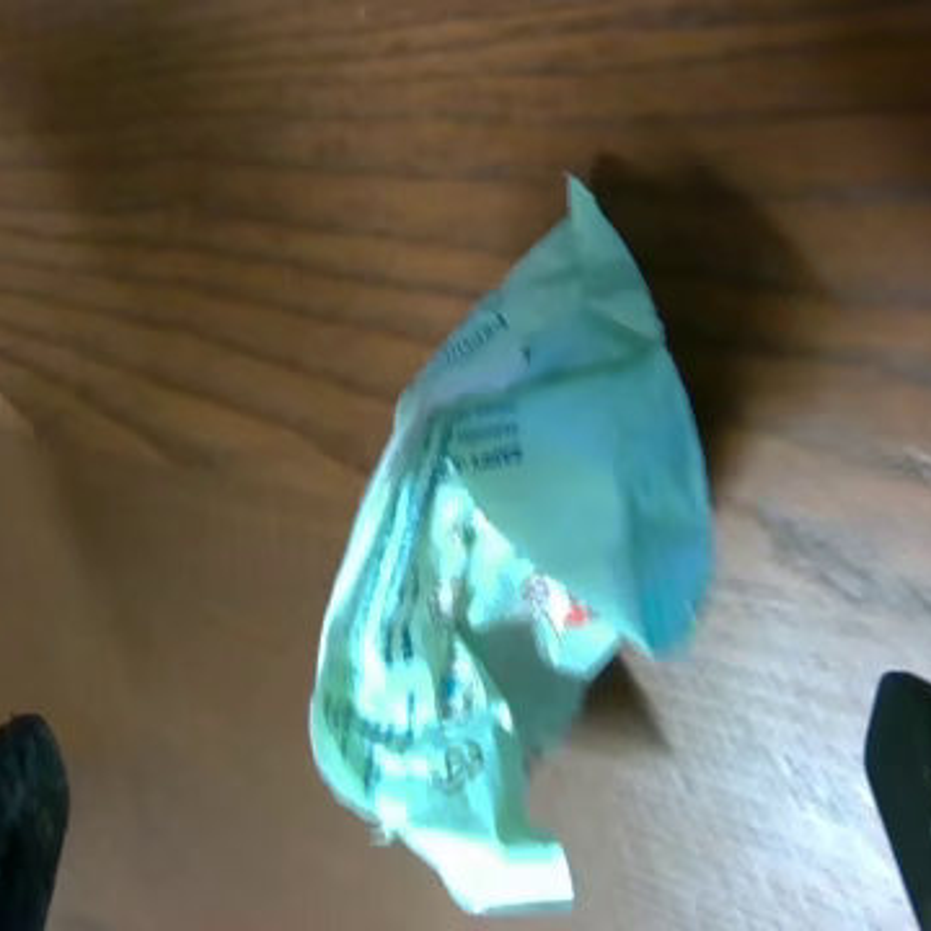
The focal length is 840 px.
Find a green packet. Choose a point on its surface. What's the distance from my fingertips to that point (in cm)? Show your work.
Where the fingertips would meet: at (438, 770), depth ≈ 9.5 cm
Green packet: at (531, 539), depth ≈ 10.7 cm
Forward = object depth - fingertip depth = 10.7 - 9.5 = 1.2 cm
Right of the fingertips ≈ 1.2 cm
Down from the fingertips ≈ -2.5 cm
Straight-line distance = sqrt(forward^2 + right^2 + down^2) = sqrt(1.2^2 + 1.2^2 + (-2.5)^2) = 3.0 cm
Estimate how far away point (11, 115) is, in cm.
25.7
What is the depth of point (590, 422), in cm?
10.8
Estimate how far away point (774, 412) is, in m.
0.14
